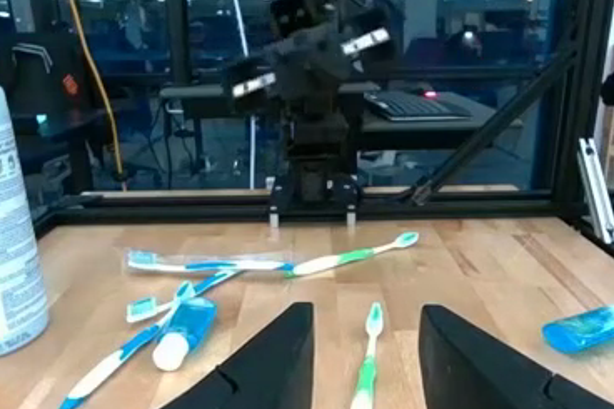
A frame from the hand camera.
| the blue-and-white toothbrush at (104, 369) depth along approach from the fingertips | 26 cm |
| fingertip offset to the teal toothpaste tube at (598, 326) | 23 cm to the right, 17 cm down and 30 cm forward |
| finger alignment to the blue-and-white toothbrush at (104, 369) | 18 cm to the left and 19 cm down |
